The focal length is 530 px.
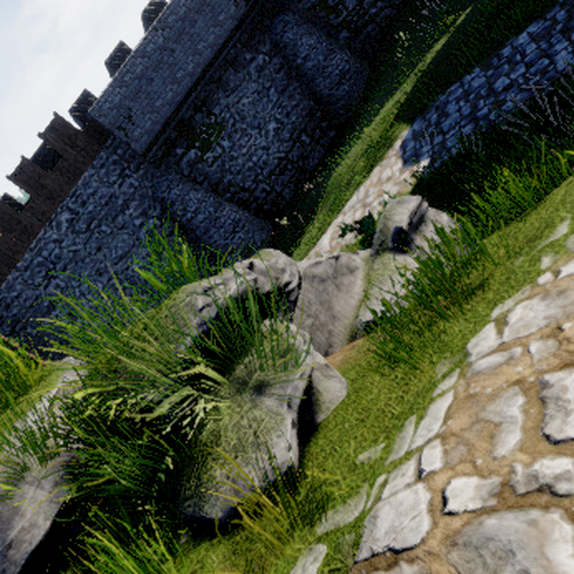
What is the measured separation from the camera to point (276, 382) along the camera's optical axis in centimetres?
350

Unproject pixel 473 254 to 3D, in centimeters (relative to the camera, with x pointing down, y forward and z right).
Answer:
(-25, 430, 136)

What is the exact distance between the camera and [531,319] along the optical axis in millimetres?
2773

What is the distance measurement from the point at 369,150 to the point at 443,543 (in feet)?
43.2

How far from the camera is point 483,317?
3.30 m

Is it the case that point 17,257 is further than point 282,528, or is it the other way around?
point 17,257

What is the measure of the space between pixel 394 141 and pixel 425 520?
1259cm

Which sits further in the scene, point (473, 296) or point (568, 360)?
point (473, 296)

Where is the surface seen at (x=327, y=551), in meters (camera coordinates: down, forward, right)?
(1.21, 2.49, 0.17)

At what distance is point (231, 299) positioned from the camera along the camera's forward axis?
3.56 meters

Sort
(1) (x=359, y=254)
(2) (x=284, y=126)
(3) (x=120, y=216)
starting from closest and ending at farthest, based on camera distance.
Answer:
1. (1) (x=359, y=254)
2. (3) (x=120, y=216)
3. (2) (x=284, y=126)

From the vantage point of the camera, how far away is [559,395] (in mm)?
2193

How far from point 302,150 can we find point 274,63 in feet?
12.5

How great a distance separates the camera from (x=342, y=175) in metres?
15.5

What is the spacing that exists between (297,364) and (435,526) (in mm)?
1660

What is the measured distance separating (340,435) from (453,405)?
104 centimetres

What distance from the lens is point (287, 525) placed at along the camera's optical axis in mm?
2937

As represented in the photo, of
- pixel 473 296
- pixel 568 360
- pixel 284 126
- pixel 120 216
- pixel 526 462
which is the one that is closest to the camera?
pixel 526 462

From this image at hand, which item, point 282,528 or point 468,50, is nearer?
point 282,528

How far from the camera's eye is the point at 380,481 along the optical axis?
2513 mm

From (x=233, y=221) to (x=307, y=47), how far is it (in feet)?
25.6

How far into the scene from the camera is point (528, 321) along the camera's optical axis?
9.13ft

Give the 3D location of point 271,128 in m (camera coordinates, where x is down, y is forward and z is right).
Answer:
(-6.85, 23.10, -0.81)
